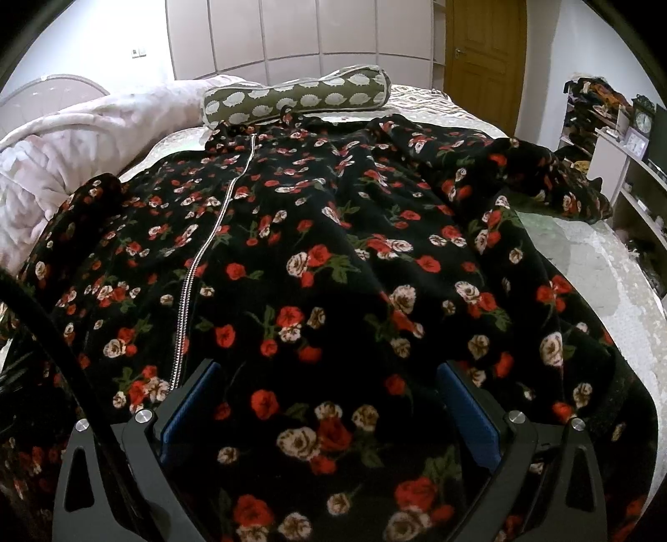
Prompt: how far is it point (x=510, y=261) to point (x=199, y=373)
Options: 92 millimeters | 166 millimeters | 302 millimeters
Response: 166 millimeters

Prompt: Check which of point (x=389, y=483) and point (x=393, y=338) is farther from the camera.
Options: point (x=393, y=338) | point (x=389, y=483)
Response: point (x=393, y=338)

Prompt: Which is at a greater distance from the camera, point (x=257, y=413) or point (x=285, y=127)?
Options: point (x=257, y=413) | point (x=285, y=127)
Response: point (x=285, y=127)

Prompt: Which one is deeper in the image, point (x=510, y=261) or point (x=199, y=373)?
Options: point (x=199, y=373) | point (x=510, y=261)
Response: point (x=510, y=261)

